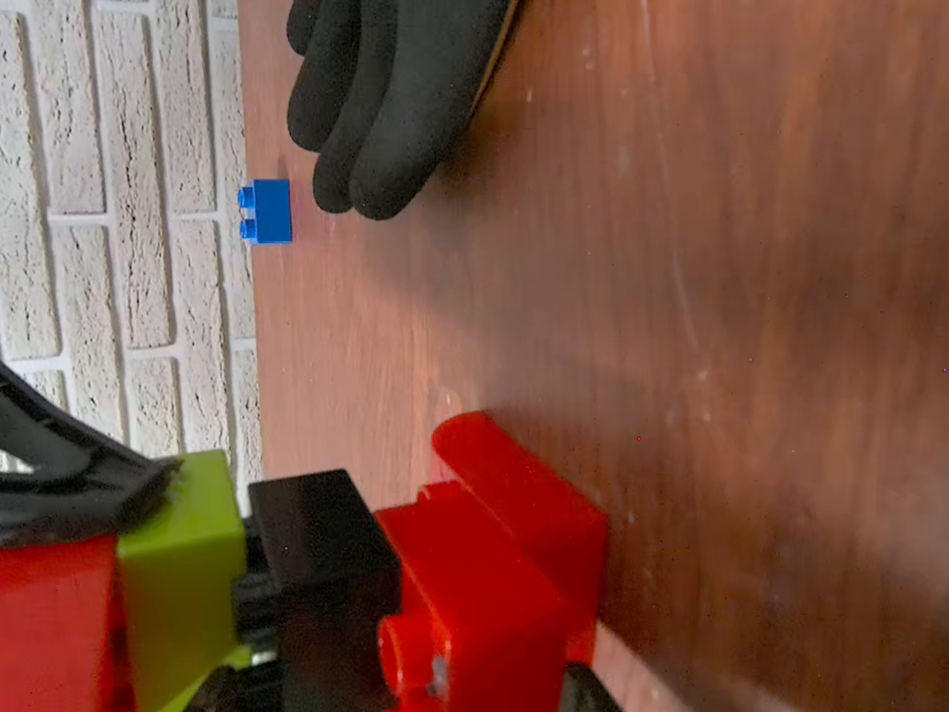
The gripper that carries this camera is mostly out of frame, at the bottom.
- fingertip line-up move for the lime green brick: 4.0 cm left, then 1.0 cm up
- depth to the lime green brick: 10.8 cm
